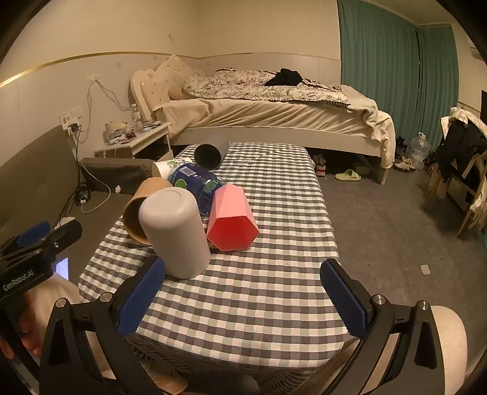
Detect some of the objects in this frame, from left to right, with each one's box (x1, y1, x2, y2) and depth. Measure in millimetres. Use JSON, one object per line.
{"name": "white nightstand", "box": [94, 122, 173, 160], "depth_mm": 1007}
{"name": "tan cylindrical container", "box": [123, 177, 172, 245], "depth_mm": 254}
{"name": "bed", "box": [131, 55, 395, 185], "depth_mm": 1104}
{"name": "large clear water bottle", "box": [131, 104, 142, 132], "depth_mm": 963}
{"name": "light gray cylindrical container", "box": [138, 187, 211, 279], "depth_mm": 174}
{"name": "blue plastic package", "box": [168, 163, 226, 216], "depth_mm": 287}
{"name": "pink hexagonal cup", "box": [207, 184, 259, 252], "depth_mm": 234}
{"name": "black clothing", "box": [265, 68, 303, 86], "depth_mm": 1535}
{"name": "green slipper", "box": [335, 169, 361, 181], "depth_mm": 1387}

